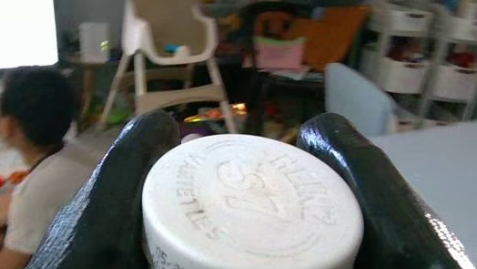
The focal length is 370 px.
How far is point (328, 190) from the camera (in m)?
0.066
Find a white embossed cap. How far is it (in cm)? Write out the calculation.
Pixel: (255, 224)
Edges: (145, 234), (361, 234)
Apparent size = 361 - 145 = 216 px
True size ~ 3.5 cm
Depth = focal length * true size / apparent size = 370 * 3.5 / 216 = 6.0 cm
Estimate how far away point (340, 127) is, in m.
0.084
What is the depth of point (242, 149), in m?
0.075
